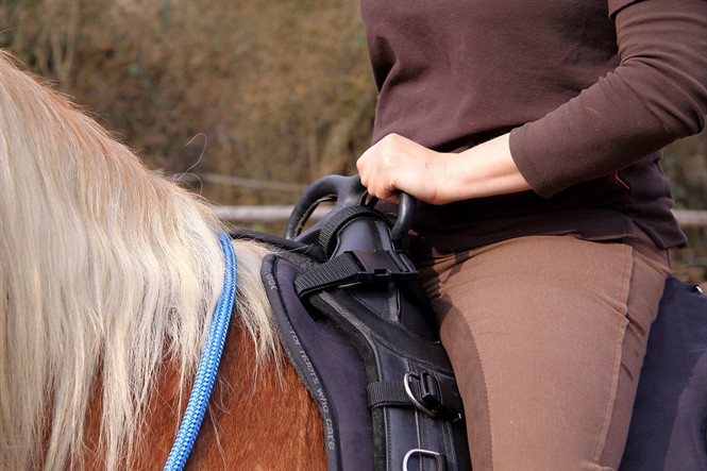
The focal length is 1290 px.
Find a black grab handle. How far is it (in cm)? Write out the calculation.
Position in the image: (342, 200)
Endpoints: (292, 208), (415, 203)
Size in the image = √((415 − 292)² + (208 − 203)²) = 123 px
Real size ≈ 14.8 cm
Depth = focal length × real size ÷ size in the image = 1290 × 14.8 ÷ 123 = 155.2 cm
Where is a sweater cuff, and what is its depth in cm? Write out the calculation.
Position in the image: (528, 164)
Endpoints: (510, 132), (546, 197)
Size in the image = √((546 − 510)² + (197 − 132)²) = 74 px
Real size ≈ 7.8 cm
Depth = focal length × real size ÷ size in the image = 1290 × 7.8 ÷ 74 = 136.0 cm
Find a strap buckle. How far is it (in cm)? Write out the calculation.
Position in the image: (383, 266)
Endpoints: (344, 253), (417, 271)
Size in the image = √((417 − 344)² + (271 − 253)²) = 75 px
Real size ≈ 7.9 cm
Depth = focal length × real size ÷ size in the image = 1290 × 7.9 ÷ 75 = 135.9 cm
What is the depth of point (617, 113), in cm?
131.4
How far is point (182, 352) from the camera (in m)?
1.280
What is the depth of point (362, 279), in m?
1.357
